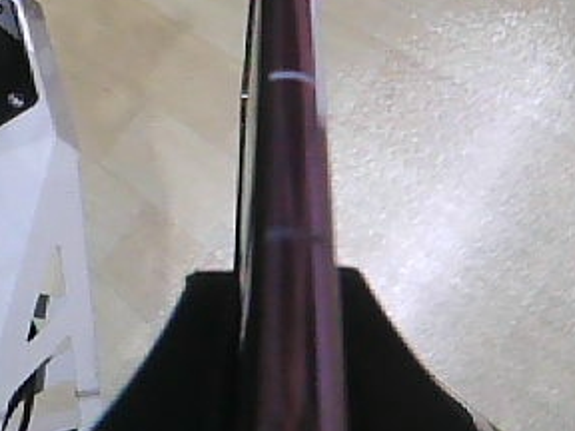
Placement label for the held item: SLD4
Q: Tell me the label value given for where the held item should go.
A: The held item should go to SLD4.
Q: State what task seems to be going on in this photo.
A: A long, thin object seems to be held up in front of the camera, possibly by a gripper, but the exact task isn't clear.
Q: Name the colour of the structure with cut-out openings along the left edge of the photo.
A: It is white.
Q: Is the camera closer to point (190, 364) than to the spot at (284, 110)?
A: yes
Q: I'd like the distance from the camera to point (130, 352).
A: about 134.1 centimetres
Q: Work out how far the spot at (284, 110) is from point (130, 352).
A: about 125.7 centimetres
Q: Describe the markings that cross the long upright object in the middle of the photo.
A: It has thin, pale bands running across it.
